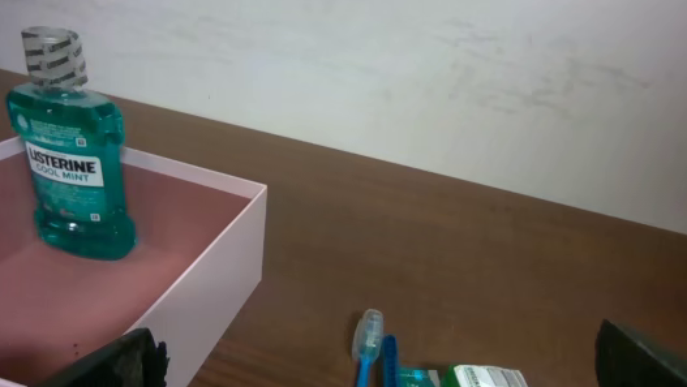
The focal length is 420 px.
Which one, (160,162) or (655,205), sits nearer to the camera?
(160,162)

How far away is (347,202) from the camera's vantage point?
512mm

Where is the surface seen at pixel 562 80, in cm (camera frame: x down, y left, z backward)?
(-14.5, -28.0, -52.7)

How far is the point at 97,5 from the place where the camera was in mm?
634

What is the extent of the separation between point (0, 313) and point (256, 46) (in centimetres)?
43.8

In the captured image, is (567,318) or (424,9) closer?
(567,318)

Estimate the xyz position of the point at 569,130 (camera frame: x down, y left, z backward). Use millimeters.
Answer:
(-84, -303, -553)

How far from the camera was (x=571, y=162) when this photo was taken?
57.1 cm

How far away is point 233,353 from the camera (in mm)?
298

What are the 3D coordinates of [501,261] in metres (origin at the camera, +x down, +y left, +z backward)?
(0.074, -0.171, -0.451)

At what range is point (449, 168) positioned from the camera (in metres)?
0.62

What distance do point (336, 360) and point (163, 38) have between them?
545 mm

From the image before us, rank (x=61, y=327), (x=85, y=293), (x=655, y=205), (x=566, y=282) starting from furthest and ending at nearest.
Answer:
(x=655, y=205) > (x=566, y=282) > (x=85, y=293) > (x=61, y=327)

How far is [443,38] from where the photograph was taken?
1.774 feet

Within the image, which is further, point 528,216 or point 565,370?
point 528,216

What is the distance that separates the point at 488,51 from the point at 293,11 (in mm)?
262

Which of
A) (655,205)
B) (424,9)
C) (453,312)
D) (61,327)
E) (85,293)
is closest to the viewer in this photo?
(61,327)

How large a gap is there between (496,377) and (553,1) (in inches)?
17.36

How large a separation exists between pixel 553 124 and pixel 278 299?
1.413 ft

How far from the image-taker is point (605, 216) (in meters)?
0.59

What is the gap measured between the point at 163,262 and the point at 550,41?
50.0 cm

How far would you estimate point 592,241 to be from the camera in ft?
1.70

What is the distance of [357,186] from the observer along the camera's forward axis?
551 mm
